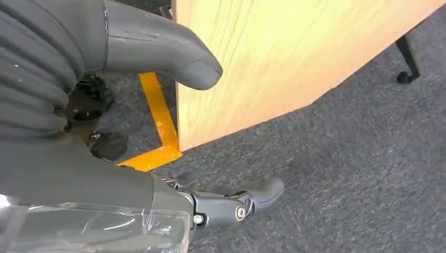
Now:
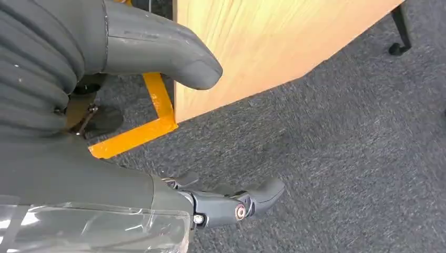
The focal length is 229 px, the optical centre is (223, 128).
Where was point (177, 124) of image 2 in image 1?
[181, 152]
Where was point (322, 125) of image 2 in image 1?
[332, 154]
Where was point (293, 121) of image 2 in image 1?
[301, 150]
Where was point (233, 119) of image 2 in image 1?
[239, 148]
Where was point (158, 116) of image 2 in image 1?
[162, 144]
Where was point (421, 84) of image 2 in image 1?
[434, 113]
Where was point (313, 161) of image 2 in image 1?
[324, 193]
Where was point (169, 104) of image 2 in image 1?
[173, 131]
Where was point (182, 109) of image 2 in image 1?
[186, 136]
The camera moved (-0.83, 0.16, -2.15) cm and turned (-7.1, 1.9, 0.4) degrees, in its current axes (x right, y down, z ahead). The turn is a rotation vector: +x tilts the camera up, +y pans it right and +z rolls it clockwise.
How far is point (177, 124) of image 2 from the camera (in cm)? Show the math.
Match in image 1: (181, 152)
Lens distortion: small
With the camera's turn undone = (181, 152) rotated by (7.1, -1.9, -0.4) degrees = (173, 124)
Disparity in x = 173 - 177 = -4 px, too small to triangulate
Depth ≈ 83.7 cm
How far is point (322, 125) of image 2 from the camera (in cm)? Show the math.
Match in image 1: (332, 154)
Lens distortion: small
With the camera's turn undone = (332, 154) rotated by (7.1, -1.9, -0.4) degrees = (322, 125)
Disparity in x = 322 - 322 = 0 px, too small to triangulate
Depth ≈ 92.9 cm
